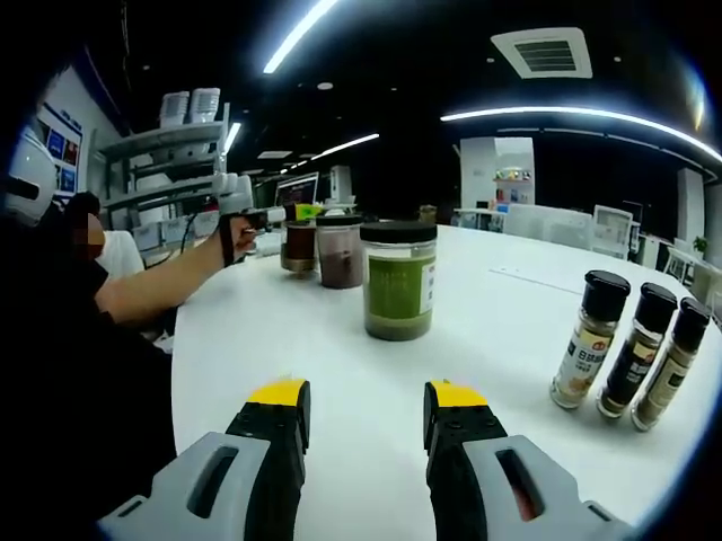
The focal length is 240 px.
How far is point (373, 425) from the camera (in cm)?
14.6
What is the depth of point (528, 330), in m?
0.239
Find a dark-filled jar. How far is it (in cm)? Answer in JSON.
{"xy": [339, 251], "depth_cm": 39.7}
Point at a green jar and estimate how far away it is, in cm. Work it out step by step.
Position in the image: (398, 281)
Edge pixels: (364, 281), (433, 281)
Apparent size = 433 - 364 = 69 px
True size ≈ 7.1 cm
Depth = focal length · true size / apparent size = 240 · 7.1 / 69 = 24.7 cm
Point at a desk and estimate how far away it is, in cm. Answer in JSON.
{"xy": [339, 362], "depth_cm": 22.1}
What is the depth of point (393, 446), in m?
0.127
